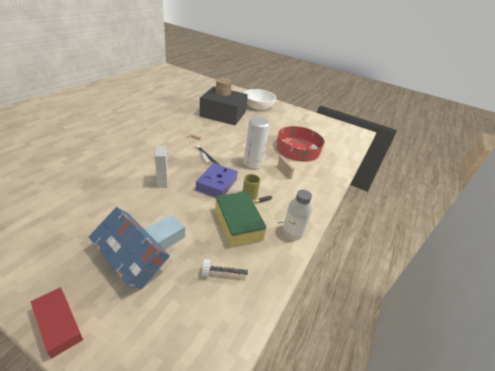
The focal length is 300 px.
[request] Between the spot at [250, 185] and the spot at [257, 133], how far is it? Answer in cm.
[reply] 14.4
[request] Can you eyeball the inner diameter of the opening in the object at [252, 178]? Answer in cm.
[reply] 3.5
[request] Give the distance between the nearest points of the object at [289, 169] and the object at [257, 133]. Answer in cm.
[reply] 4.3
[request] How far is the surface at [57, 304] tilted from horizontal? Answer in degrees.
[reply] 0
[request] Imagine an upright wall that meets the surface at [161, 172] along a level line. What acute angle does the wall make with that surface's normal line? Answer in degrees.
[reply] 90
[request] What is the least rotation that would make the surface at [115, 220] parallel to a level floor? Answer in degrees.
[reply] 34
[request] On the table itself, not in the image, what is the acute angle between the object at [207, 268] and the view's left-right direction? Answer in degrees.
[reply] 3
